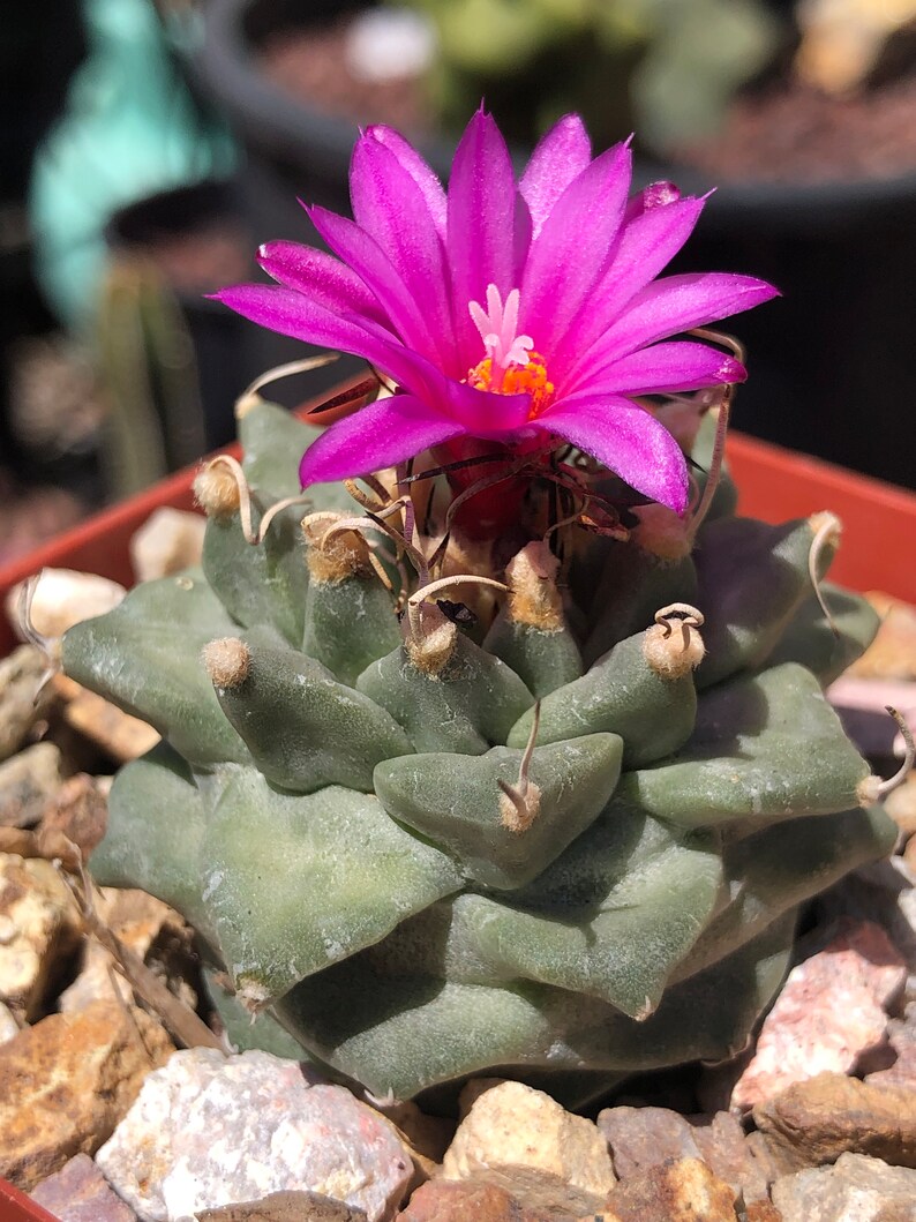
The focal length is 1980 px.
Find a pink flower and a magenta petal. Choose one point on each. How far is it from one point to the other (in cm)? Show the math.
Pink flower: pixel (505, 306), depth ≈ 12.3 cm
Magenta petal: pixel (479, 227), depth ≈ 12.2 cm
Offset across the image ≈ 0.5 cm
Depth offset = 12.3 - 12.2 = 0.1 cm
Distance = √(offset across the image² + depth offset²) = √(0.5² + 0.1²) = 0.5 cm
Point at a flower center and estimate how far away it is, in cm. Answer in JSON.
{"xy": [508, 353], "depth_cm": 12.2}
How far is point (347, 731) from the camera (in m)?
0.120
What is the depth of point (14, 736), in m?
0.157
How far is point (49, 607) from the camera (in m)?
0.164
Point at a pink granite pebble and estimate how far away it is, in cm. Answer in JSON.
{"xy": [825, 1014], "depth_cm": 13.3}
